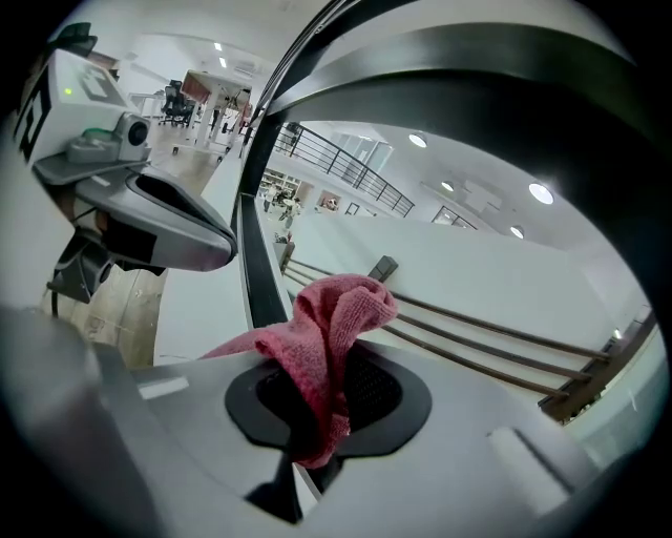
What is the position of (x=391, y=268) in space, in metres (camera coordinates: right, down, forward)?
(0.534, 0.069, 1.437)

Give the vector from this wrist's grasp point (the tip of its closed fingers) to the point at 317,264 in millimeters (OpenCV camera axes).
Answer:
(-248, -4, 2308)

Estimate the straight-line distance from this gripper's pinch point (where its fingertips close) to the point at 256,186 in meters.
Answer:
0.29

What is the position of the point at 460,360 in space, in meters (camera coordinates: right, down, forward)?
(0.949, 0.752, 0.888)

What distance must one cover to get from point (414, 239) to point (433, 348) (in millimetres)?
952

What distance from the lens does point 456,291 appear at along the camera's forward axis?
102.6cm

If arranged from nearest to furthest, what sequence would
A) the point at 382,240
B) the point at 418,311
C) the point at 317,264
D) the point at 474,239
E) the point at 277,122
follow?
the point at 277,122 < the point at 474,239 < the point at 418,311 < the point at 382,240 < the point at 317,264

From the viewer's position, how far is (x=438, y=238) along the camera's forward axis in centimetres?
118.1

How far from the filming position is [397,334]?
1.32 m

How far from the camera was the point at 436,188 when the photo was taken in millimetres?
5587

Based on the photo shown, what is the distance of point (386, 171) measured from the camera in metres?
5.03

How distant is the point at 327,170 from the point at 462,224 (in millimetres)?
5625

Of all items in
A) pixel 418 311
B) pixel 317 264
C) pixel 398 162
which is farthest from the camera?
pixel 398 162

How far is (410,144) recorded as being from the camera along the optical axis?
4.19 m

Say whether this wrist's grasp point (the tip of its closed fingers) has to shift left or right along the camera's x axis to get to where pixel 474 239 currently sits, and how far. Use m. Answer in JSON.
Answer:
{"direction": "right", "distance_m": 1.064}

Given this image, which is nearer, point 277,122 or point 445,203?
point 277,122

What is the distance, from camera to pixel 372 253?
5.519ft

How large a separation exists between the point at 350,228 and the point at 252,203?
178.5 cm

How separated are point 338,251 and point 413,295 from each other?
111.2cm

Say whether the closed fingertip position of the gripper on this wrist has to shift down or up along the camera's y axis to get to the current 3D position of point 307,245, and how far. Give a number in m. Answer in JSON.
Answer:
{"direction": "up", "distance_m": 0.327}

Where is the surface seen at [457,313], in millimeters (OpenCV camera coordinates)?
(921, 394, 981)

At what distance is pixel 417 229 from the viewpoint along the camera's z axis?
1.33 metres

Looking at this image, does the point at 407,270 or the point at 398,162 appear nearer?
the point at 407,270

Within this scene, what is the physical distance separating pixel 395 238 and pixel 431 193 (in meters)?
6.53

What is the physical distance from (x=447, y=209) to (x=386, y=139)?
395.6cm

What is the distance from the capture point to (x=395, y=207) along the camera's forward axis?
250.79 inches

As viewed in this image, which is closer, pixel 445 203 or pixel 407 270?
pixel 407 270
